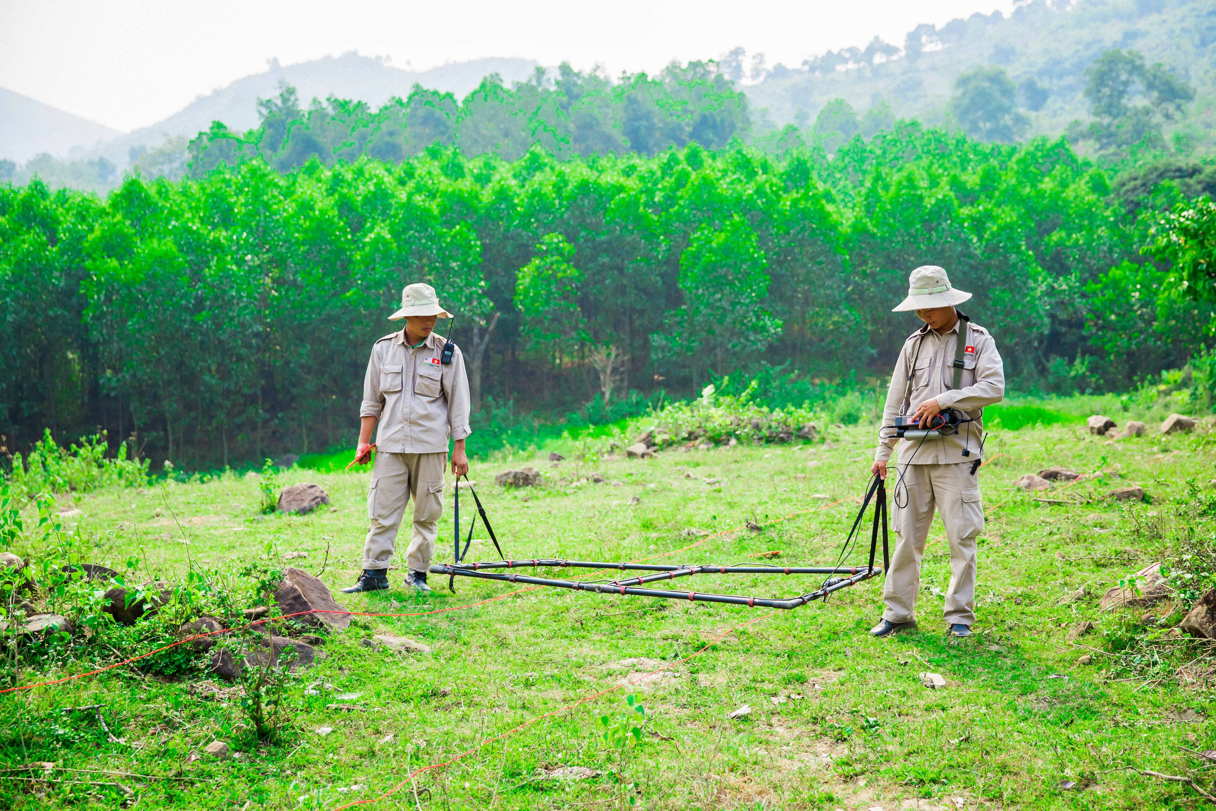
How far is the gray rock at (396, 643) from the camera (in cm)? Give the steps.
Endpoints: (363, 639), (430, 648)
Actual size ≈ 37.5 cm
Size in pixels = √((430 - 363)² + (648 - 639)²) = 68 px
Focal length ≈ 840 px
Distance = focal length · actual size / size in pixels = 840 · 37.5 / 68 = 463.2 cm
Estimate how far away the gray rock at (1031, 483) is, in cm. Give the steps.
Endpoints: (1013, 483), (1050, 486)
Actual size ≈ 36.8 cm
Size in pixels = √((1050 - 1013)² + (486 - 483)²) = 37 px
Distance = focal length · actual size / size in pixels = 840 · 36.8 / 37 = 835.5 cm
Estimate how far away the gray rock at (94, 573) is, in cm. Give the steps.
Endpoints: (62, 568), (119, 575)
Actual size ≈ 32.2 cm
Size in pixels = √((119 - 62)² + (575 - 568)²) = 57 px
Distance = focal length · actual size / size in pixels = 840 · 32.2 / 57 = 474.5 cm
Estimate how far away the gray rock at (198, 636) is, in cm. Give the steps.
Endpoints: (189, 647), (218, 620)
Actual size ≈ 19.7 cm
Size in pixels = √((218 - 189)² + (647 - 620)²) = 40 px
Distance = focal length · actual size / size in pixels = 840 · 19.7 / 40 = 413.7 cm
